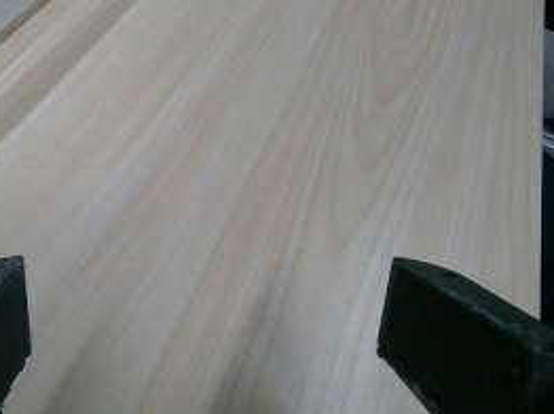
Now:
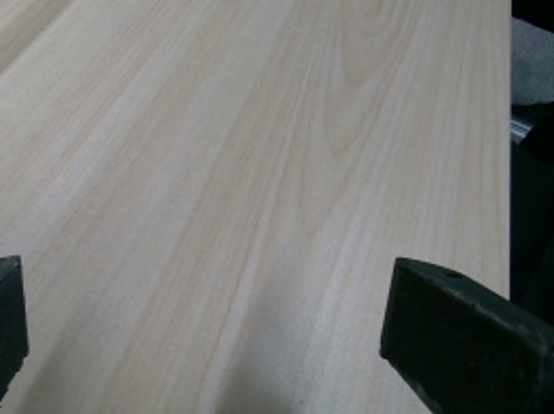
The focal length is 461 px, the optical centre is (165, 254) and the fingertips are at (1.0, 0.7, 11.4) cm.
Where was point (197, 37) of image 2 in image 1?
[232, 56]
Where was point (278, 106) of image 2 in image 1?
[309, 123]
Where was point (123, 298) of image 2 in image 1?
[161, 303]
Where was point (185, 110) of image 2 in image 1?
[220, 127]
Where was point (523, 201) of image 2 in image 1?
out of view
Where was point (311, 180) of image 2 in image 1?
[342, 195]
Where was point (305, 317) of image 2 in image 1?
[335, 326]
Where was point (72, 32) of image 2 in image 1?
[114, 53]
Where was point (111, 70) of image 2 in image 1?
[150, 89]
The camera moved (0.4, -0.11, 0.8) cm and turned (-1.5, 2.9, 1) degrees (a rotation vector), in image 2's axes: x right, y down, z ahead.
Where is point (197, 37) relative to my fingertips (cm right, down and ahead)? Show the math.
Match in image 1: (232, 56)
Lens distortion: small
Without the rotation = (232, 56) rotated by (1.5, -2.9, -1) degrees = (205, 42)
Disparity in x = 205 - 197 = 8 px, too small to triangulate
Estimated depth: about 18.8 cm
Right of the camera = (x - centre x) * depth / focal length = (197 - 165) * 18.8 / 461 = 1.3 cm
Down from the camera = (y - centre y) * depth / focal length = (37 - 254) * 18.8 / 461 = -8.8 cm
From the fingertips = (right, down, depth) - fingertips = (1.3, -8.8, 18.8) - (1.0, 0.7, 11.4) = (0.3, -9.5, 7.4) cm
Between the fingers? no
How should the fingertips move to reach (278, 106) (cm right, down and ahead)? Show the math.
Match in image 1: (309, 123)
Lens distortion: small
Without the rotation = (309, 123) rotated by (1.5, -2.9, -1) degrees = (282, 110)
Disparity in x = 282 - 278 = 4 px, too small to triangulate
Estimated depth: about 17.5 cm
Right of the camera = (x - centre x) * depth / focal length = (278 - 165) * 17.5 / 461 = 4.3 cm
Down from the camera = (y - centre y) * depth / focal length = (106 - 254) * 17.5 / 461 = -5.6 cm
From the fingertips = (right, down, depth) - fingertips = (4.3, -5.6, 17.5) - (1.0, 0.7, 11.4) = (3.3, -6.3, 6.1) cm
Between the fingers? no
